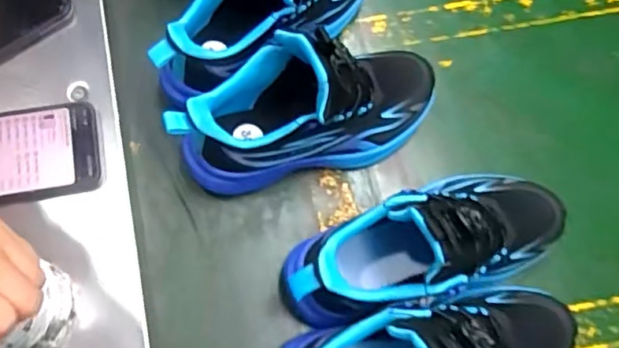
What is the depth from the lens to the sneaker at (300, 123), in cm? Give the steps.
Edge pixels: (167, 133), (434, 72)
Real size across the view ≈ 22.2 cm
Size in pixels = √((434 − 167)² + (133 − 72)²) = 274 px
Focal length ≈ 610 px
Depth = focal length × real size / size in pixels = 610 × 22.2 / 274 = 49.4 cm
